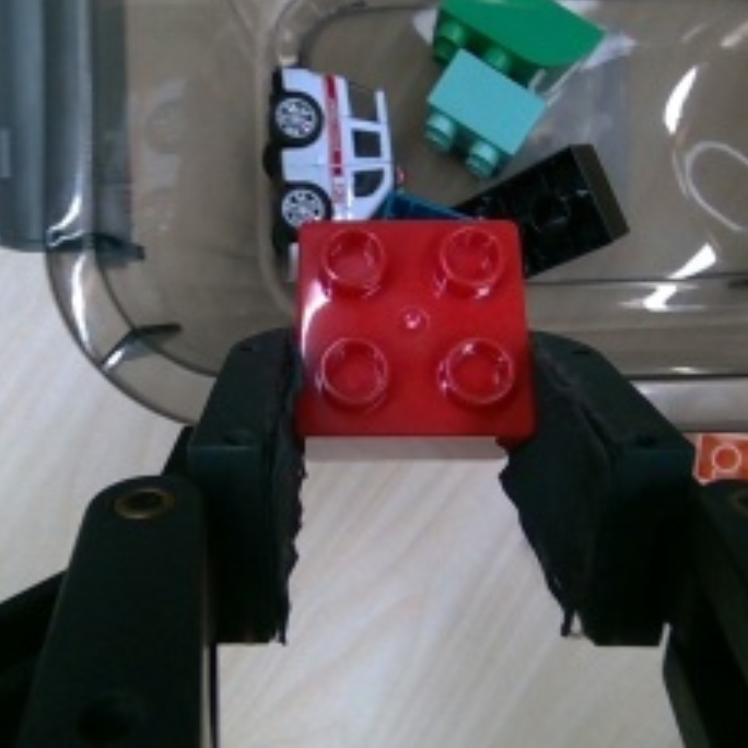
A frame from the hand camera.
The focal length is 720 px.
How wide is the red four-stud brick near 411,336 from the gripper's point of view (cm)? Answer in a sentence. Width-wise, the red four-stud brick near 411,336 comes in at 3.2 cm.
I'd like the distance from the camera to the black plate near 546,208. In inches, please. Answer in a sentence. In camera coordinates, the black plate near 546,208 has a depth of 8.8 in.
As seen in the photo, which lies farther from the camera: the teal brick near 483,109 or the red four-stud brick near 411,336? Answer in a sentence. Ranking the teal brick near 483,109 and the red four-stud brick near 411,336 by depth, the farther comes out as the teal brick.
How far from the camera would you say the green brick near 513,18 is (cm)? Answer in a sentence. The green brick near 513,18 is at a depth of 21.4 cm.
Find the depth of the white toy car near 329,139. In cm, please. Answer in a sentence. From the lens, the white toy car near 329,139 is about 21.3 cm away.
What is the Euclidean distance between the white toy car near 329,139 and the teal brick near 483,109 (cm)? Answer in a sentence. As the crow flies, the white toy car near 329,139 to the teal brick near 483,109 is 4.7 cm.
